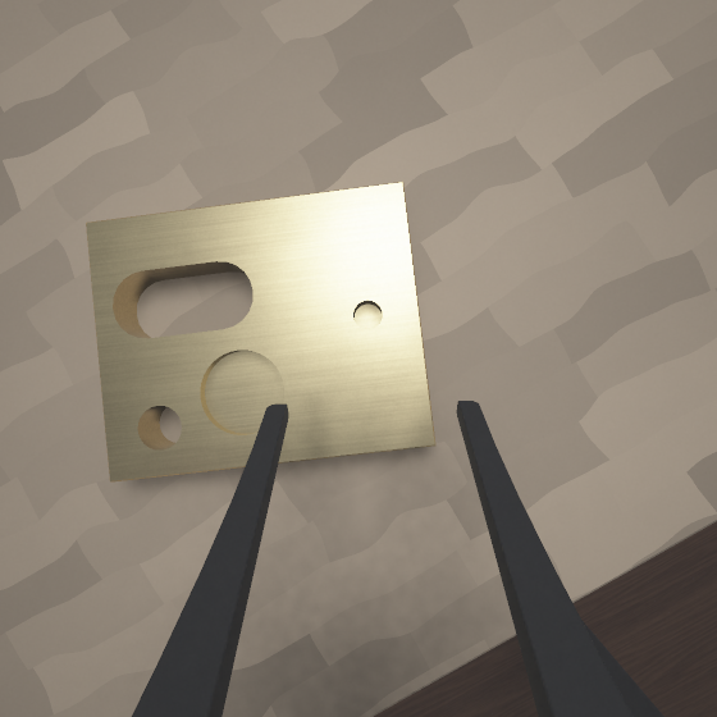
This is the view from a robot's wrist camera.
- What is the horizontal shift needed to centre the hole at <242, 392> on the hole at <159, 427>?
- Roughly 1.3 inches.
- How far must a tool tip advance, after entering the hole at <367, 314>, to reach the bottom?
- Roughly 0.3 inches.
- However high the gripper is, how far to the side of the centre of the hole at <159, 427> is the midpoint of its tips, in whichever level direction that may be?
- Roughly 3.1 inches.
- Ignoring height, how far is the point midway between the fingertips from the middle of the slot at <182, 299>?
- Roughly 3.1 inches.
